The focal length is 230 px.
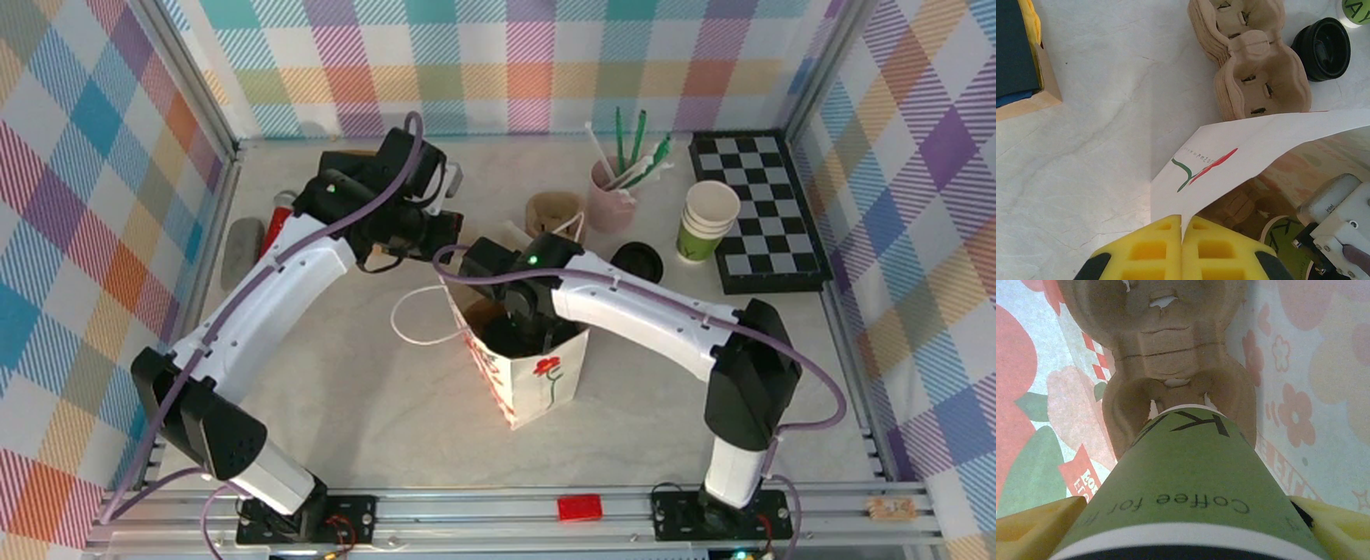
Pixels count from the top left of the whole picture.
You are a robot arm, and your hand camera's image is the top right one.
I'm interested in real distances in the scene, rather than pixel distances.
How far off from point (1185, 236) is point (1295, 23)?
43.3 centimetres

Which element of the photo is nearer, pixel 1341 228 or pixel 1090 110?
pixel 1341 228

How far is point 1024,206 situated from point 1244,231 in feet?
0.95

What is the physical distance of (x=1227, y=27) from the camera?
0.31 m

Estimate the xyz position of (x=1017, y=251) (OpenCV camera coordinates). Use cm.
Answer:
(-20.9, 14.4, 29.4)

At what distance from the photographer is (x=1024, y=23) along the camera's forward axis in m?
0.28

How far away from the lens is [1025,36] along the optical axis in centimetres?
27.6

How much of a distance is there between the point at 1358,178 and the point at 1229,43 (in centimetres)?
19.2

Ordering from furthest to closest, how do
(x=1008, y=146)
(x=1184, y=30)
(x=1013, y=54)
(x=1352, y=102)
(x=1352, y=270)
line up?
1. (x=1352, y=102)
2. (x=1184, y=30)
3. (x=1008, y=146)
4. (x=1013, y=54)
5. (x=1352, y=270)

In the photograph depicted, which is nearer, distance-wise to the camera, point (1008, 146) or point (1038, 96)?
point (1038, 96)

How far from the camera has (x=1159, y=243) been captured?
7.0cm

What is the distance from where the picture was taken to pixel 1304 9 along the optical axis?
1.279 feet

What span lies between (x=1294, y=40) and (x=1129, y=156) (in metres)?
0.31

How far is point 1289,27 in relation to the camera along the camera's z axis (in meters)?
0.38

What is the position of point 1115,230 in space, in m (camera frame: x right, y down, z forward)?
(-0.089, 0.124, 0.315)

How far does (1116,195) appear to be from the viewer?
0.32 metres

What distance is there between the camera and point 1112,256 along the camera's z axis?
61mm
